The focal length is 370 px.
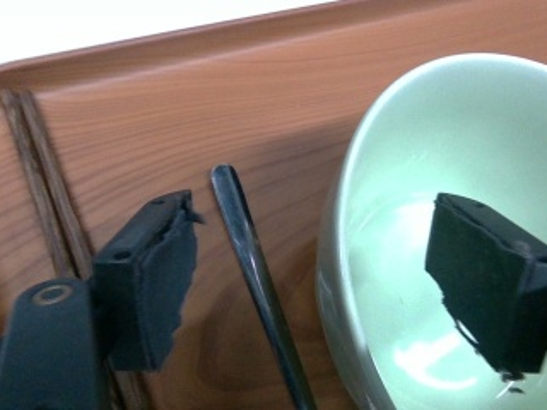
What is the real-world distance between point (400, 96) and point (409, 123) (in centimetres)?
2.2

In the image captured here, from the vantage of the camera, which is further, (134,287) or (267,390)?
(267,390)

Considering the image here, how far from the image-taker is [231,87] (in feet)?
0.523

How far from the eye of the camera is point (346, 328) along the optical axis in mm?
68

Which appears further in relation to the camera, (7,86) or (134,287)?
(7,86)

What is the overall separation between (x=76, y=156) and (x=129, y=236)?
77mm

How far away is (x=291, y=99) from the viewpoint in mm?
164

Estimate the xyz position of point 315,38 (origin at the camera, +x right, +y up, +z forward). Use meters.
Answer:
(0.021, 0.082, 0.181)

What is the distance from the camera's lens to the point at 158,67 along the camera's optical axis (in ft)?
0.506

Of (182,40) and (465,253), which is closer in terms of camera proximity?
(465,253)

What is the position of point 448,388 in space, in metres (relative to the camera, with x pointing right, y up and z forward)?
(0.063, -0.066, 0.132)

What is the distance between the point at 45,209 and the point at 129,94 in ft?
0.179

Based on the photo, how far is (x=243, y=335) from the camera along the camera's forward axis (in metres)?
0.124

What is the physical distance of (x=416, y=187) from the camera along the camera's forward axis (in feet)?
0.494

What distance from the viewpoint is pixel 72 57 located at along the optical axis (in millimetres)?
138

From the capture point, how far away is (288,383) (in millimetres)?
121

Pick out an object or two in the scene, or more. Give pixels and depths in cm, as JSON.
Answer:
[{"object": "spoon handle", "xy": [253, 263], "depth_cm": 13.3}]

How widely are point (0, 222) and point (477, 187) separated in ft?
0.561
